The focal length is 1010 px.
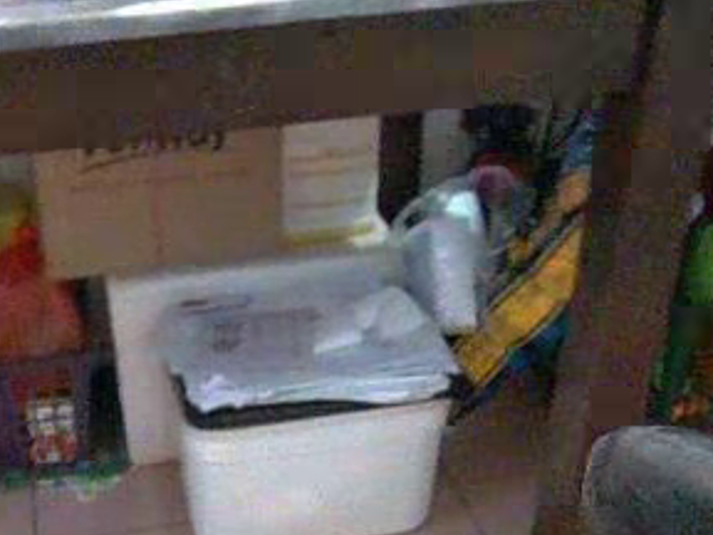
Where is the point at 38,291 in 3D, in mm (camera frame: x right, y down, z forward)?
(-392, 27, 1209)

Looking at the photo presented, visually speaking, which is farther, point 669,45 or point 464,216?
point 464,216

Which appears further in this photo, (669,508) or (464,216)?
(464,216)

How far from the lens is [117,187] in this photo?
3.837 feet

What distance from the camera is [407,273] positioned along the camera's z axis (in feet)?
4.179

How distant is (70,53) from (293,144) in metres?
0.617

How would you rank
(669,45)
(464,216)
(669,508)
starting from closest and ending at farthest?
(669,508) → (669,45) → (464,216)

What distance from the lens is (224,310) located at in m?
1.197

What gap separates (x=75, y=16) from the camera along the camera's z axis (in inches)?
25.21

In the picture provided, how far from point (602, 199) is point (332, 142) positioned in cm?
47.7

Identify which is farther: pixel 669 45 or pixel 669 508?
pixel 669 45

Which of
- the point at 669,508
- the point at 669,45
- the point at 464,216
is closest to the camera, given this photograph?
the point at 669,508

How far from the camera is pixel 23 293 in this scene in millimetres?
1204

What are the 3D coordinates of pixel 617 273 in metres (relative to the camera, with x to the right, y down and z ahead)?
(0.215, 0.007, 0.885)

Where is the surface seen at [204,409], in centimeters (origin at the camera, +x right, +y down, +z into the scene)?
(-16.0, 15.0, 104.7)

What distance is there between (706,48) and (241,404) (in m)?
0.543

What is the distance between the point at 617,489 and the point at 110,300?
1155 millimetres

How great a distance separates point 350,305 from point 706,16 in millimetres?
532

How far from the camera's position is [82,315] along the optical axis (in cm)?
126.0

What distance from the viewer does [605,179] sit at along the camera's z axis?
879mm

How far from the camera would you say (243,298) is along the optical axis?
1.225m

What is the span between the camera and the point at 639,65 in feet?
2.649

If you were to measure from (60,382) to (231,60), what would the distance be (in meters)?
0.687
